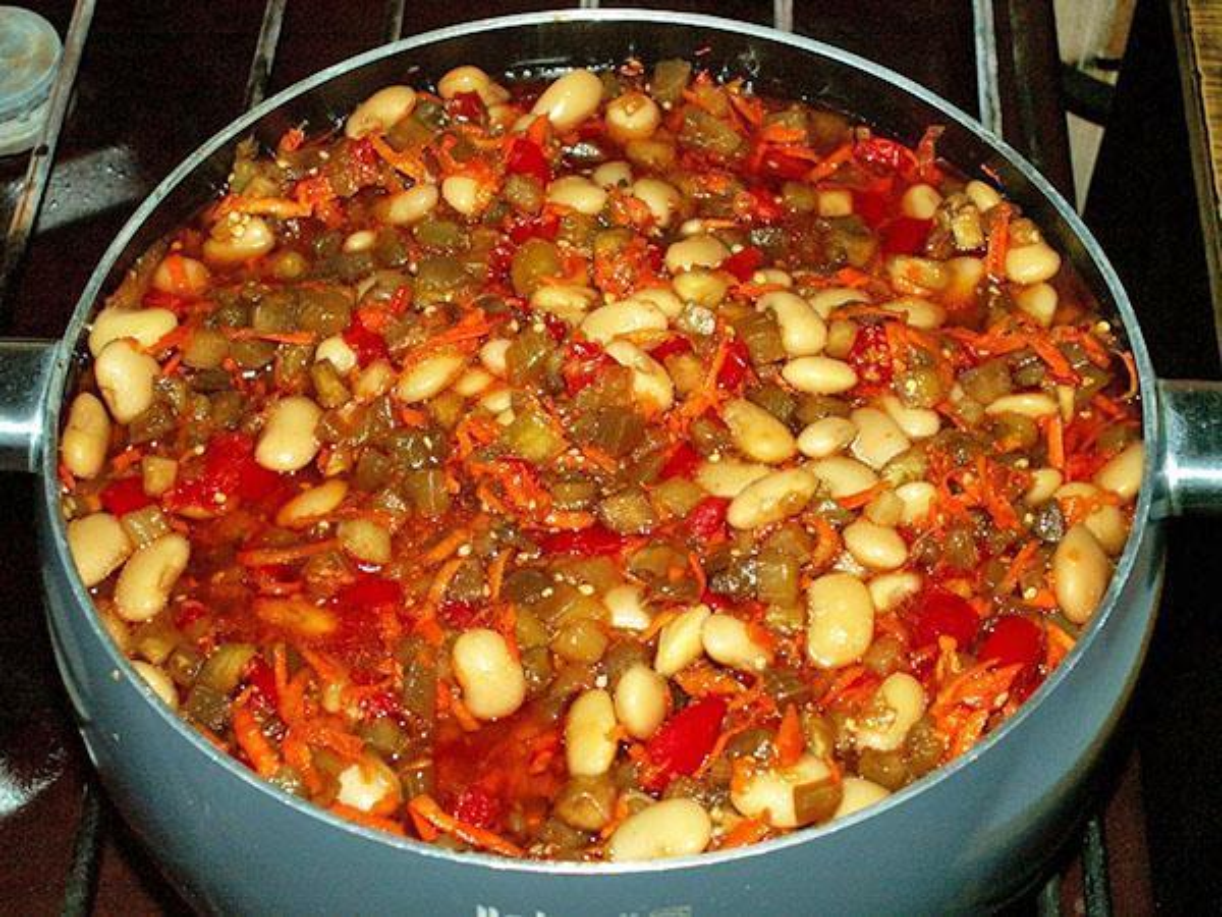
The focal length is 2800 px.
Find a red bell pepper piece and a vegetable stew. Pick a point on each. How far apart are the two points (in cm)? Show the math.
Red bell pepper piece: pixel (685, 740), depth ≈ 67.3 cm
Vegetable stew: pixel (597, 461), depth ≈ 71.8 cm
Offset across the image ≈ 7.0 cm
Depth offset = 71.8 − 67.3 = 4.5 cm
Distance = √(offset across the image² + depth offset²) = √(7.0² + 4.5²) = 8.3 cm
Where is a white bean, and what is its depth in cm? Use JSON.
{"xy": [662, 832], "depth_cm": 64.7}
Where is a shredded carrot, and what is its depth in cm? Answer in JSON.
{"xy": [459, 828], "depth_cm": 65.4}
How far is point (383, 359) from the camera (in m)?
0.747
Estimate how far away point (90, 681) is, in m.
0.657
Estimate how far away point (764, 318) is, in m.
0.742
